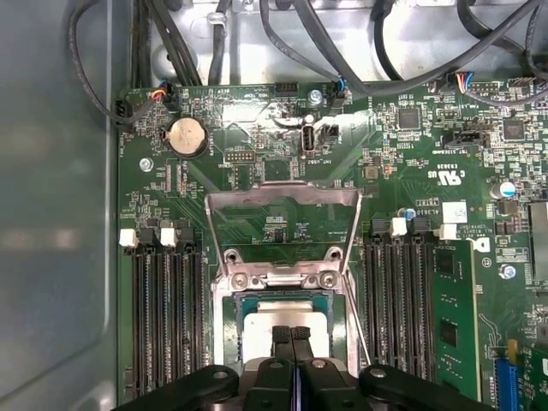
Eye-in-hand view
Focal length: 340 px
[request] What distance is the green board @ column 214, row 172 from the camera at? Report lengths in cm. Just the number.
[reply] 18.7
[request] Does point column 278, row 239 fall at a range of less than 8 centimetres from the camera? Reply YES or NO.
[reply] NO
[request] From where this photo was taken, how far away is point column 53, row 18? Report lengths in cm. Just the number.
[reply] 13.8
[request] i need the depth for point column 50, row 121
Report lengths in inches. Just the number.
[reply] 5.3
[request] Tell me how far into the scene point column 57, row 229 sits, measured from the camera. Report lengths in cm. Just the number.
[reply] 13.9
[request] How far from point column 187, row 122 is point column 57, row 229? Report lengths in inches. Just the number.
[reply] 3.3
